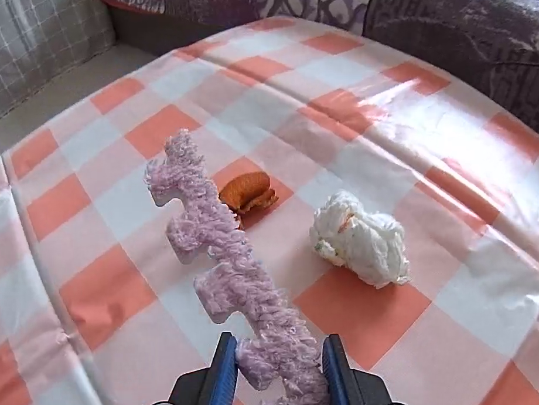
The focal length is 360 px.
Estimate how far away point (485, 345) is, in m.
0.169
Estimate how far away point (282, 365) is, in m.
0.108
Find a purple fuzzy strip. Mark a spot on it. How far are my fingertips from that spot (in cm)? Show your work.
Where the fingertips would meet: at (285, 357), depth ≈ 12.9 cm
Purple fuzzy strip: at (283, 351), depth ≈ 11.0 cm
Forward = object depth - fingertip depth = 11.0 - 12.9 = -1.9 cm
Right of the fingertips ≈ -0.1 cm
Down from the fingertips ≈ -0.7 cm
Straight-line distance = √(forward² + right² + down²) = √((-1.9)² + (-0.1)² + (-0.7)²) = 2.0 cm
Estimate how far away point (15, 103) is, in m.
0.952
